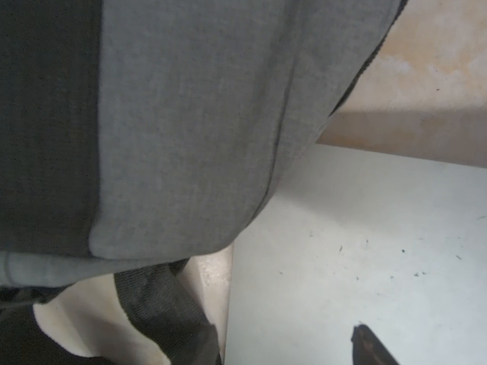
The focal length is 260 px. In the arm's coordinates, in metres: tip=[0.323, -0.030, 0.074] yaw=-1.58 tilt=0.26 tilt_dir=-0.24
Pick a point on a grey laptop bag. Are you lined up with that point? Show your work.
Grey laptop bag: at (178, 101)
Where the gripper would land: (264, 246)
Error right in the picture ≈ -0.031 m
Error up in the picture ≈ 0.075 m
Picture right, in the arm's axes = (cos(yaw), sin(yaw)) = (cos(-1.58), sin(-1.58)) = (-0.009, -1.000)
Picture up, in the arm's axes = (-sin(yaw), cos(yaw)) = (1.000, -0.009)
Move = error right · picture right + error up · picture up = -0.031 · (-0.009, -1.000) + 0.075 · (1.000, -0.009) = (0.075, 0.030) m
Target = tip + move = (0.323, -0.030) + (0.075, 0.030) = (0.398, 0.000) m
Length of the move = √(0.075² + 0.030²) = 0.081 m
Lined up (within 0.02 m)? 0.081 ≥ 0.02, so no
